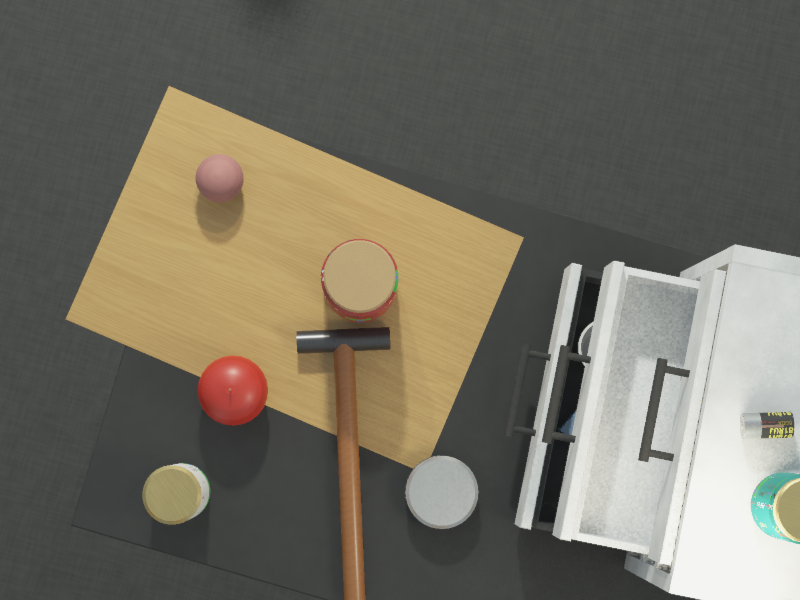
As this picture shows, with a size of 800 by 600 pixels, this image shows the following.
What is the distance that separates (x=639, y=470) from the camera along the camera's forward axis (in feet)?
6.767

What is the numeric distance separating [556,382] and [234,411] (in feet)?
1.232

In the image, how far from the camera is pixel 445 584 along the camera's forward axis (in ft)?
7.133

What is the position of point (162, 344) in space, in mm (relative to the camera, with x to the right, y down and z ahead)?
(-282, 53, 2188)

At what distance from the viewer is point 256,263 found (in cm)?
219.7

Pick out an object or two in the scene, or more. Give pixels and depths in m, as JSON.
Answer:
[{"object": "can", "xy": [176, 493], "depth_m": 2.055}, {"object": "hammer", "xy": [347, 437], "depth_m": 2.159}]

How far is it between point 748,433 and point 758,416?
2.0cm

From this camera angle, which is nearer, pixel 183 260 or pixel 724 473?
pixel 724 473

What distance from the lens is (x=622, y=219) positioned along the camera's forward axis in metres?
2.913

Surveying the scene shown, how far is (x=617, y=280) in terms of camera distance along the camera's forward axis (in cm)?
199.5

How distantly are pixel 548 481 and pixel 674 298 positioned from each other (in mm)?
268

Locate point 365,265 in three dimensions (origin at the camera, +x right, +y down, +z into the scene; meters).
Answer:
(-0.039, -0.039, 2.059)

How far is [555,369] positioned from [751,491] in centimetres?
31.5

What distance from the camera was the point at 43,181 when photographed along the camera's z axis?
2.902 metres

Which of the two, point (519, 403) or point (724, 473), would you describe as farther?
point (519, 403)

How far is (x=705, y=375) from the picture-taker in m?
1.885

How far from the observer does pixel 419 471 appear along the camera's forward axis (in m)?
2.148
